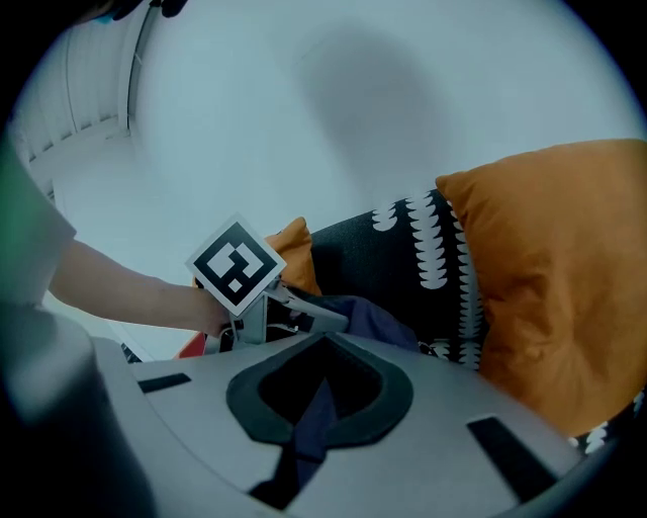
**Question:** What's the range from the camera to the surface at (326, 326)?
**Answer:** 17.3 cm.

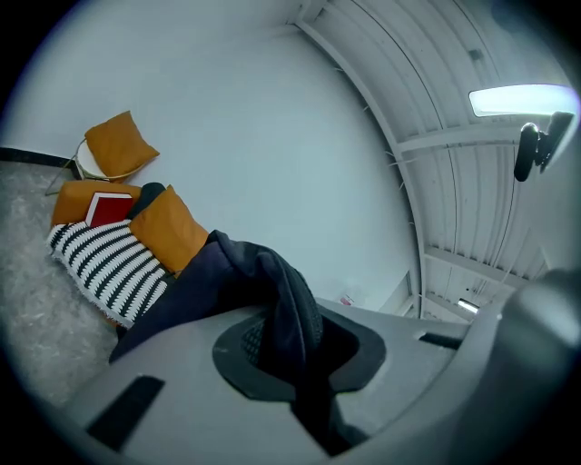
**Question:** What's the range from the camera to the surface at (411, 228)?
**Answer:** 195.8 cm.

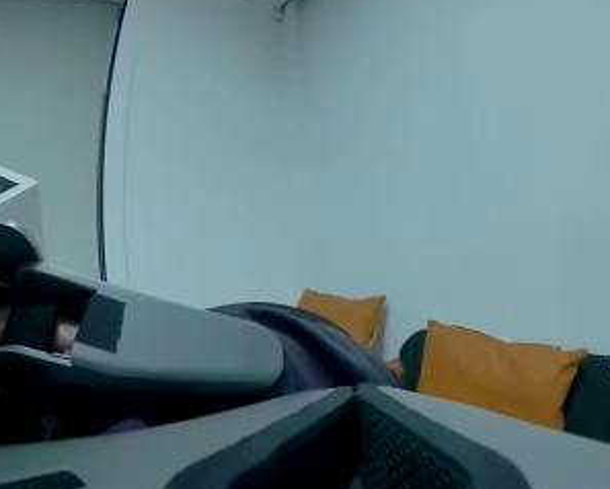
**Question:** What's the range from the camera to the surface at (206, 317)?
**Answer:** 11.6 cm.

